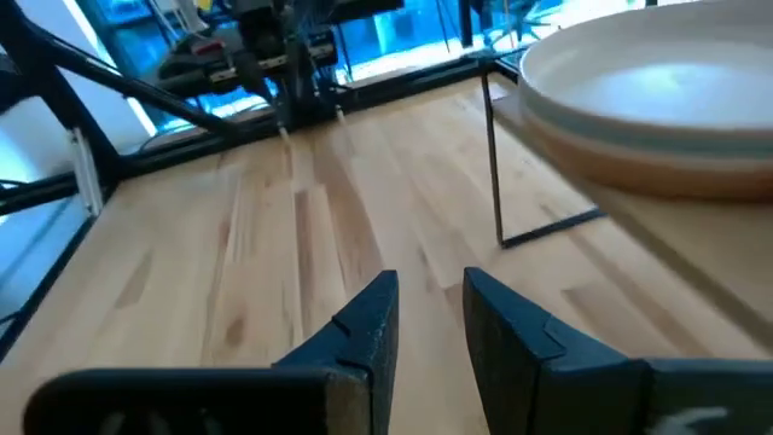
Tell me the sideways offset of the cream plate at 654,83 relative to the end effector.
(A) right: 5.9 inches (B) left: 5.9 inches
A
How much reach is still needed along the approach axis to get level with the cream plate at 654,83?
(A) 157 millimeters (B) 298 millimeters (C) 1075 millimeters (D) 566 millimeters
A
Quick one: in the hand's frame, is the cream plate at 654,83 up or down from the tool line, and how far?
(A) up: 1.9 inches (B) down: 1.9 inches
A
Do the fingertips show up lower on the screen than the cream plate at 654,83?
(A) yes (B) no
A
